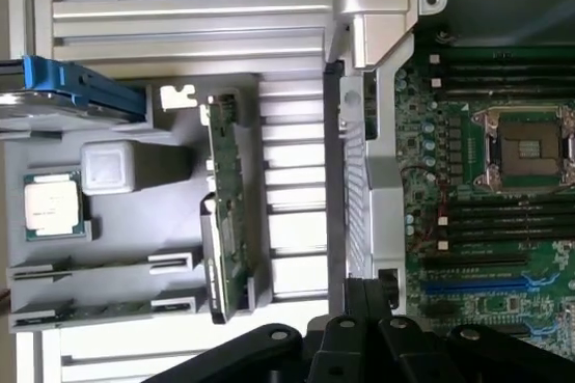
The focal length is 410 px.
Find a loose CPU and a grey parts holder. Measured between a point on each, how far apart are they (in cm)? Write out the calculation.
Loose CPU: pixel (51, 204), depth ≈ 33.4 cm
Grey parts holder: pixel (125, 248), depth ≈ 34.9 cm
Difference across the image ≈ 6.7 cm
Depth difference = 34.9 - 33.4 = 1.5 cm
Straight-line distance = sqrt(difference across the image^2 + depth difference^2) = sqrt(6.7^2 + 1.5^2) = 6.9 cm
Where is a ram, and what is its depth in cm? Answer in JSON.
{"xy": [104, 311], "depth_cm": 34.3}
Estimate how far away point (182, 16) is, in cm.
37.0
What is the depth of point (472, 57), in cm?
36.2
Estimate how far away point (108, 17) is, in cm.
36.6
